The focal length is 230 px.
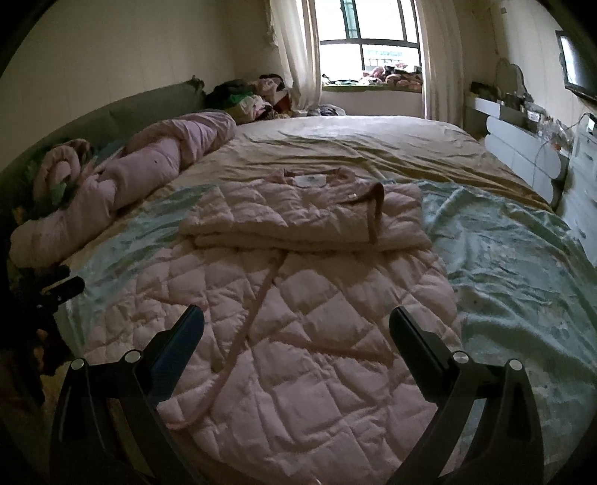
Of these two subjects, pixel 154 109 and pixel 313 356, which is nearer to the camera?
pixel 313 356

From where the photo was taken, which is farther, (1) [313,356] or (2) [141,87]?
(2) [141,87]

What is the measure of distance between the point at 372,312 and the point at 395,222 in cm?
18.3

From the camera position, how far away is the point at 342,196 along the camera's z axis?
1.346 feet

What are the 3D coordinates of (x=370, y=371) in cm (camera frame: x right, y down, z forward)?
(7.3, 12.7, 19.6)

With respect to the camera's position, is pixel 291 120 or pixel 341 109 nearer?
pixel 291 120

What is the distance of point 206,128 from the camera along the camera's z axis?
3.567ft

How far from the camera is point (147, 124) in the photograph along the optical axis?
130.6 cm

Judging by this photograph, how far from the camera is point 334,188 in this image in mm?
446

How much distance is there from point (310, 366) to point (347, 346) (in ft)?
0.153

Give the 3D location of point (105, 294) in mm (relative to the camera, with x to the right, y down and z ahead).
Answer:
(-454, 119, 392)

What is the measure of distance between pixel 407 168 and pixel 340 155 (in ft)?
0.885

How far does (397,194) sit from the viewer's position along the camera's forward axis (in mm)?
426

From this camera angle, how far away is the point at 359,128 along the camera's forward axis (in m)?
1.150

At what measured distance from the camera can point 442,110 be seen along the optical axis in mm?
1909

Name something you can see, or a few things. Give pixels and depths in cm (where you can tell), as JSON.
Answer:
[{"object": "window", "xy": [373, 41]}, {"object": "pink belt strip", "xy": [242, 335], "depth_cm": 25.6}]

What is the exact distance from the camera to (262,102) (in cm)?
190.3

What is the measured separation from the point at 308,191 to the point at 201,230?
9.44 inches
